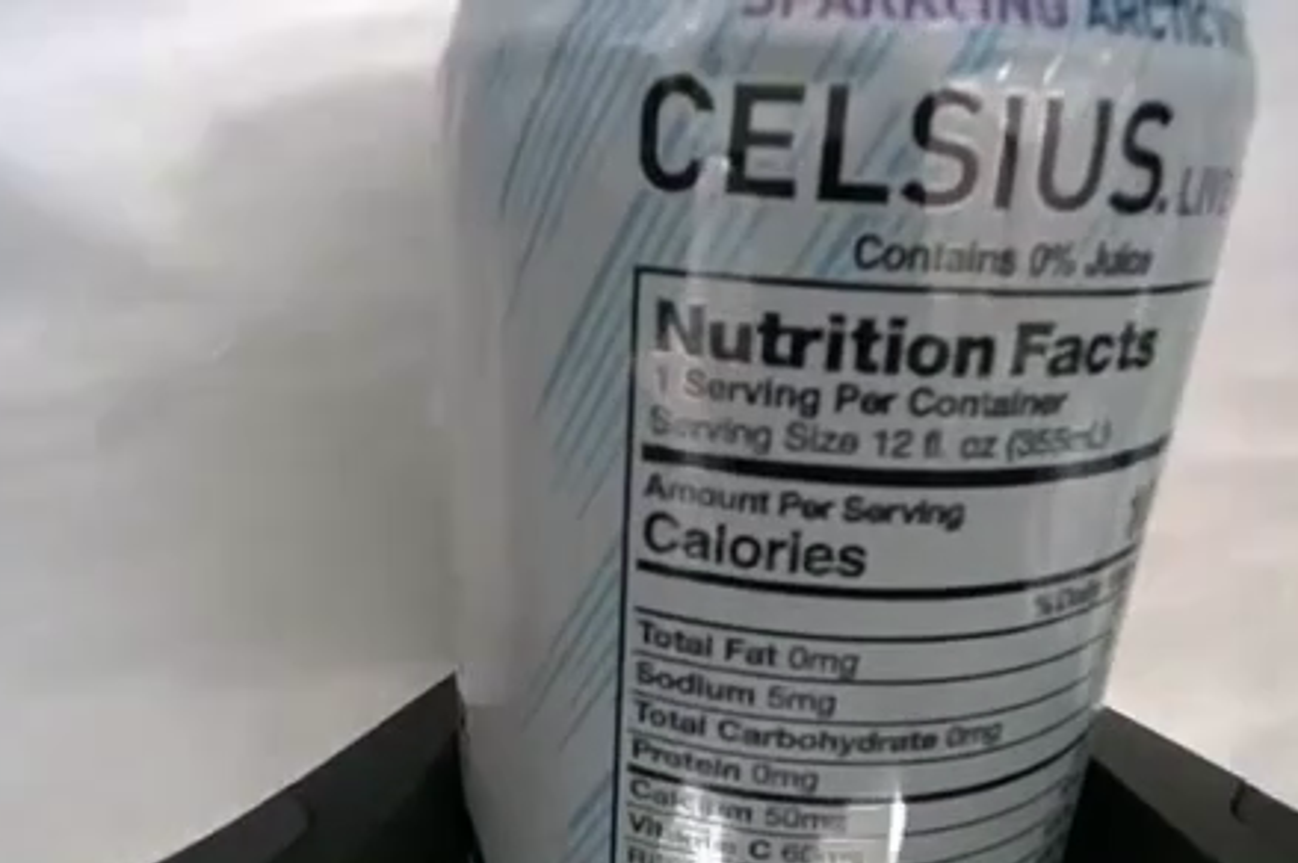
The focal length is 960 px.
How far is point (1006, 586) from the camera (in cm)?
6.3
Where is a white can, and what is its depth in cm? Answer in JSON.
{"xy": [853, 503], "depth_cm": 6.0}
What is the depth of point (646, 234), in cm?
5.7
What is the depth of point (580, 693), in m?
0.07
